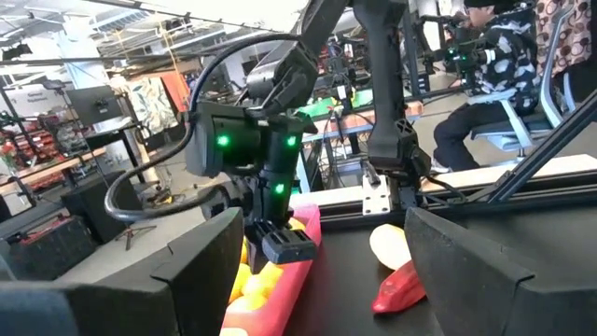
In the wrist cam view, is the pink basket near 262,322 up or down from where the gripper points, and by how much?
=> 8.7 inches down.
In the wrist cam view, is the lemon near 247,303 up or down from where the gripper points, and by how much?
=> 8.2 inches down.
How far laterally do the gripper fingers have to travel to be aligned with the pink basket?
=> 2.1 inches left.
